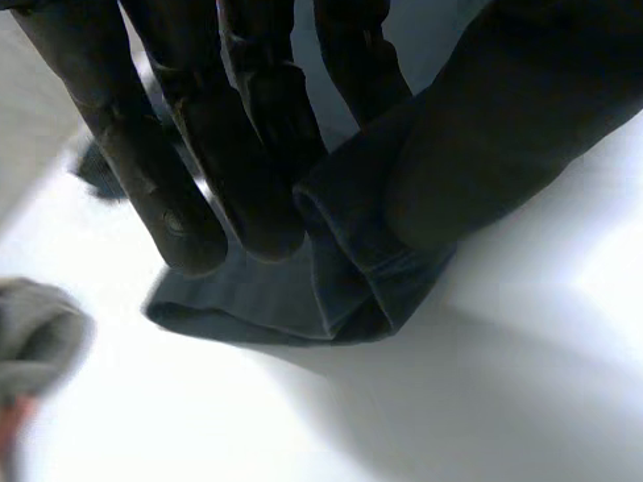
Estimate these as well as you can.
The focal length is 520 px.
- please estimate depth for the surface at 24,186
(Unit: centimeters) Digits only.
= 68.5
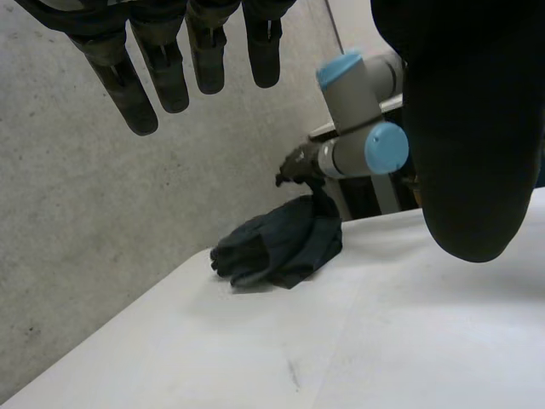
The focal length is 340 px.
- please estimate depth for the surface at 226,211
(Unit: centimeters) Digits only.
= 109.2
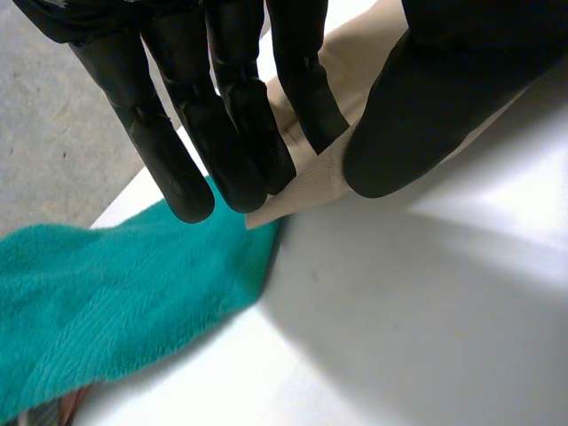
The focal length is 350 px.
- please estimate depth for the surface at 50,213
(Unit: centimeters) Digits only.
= 55.0
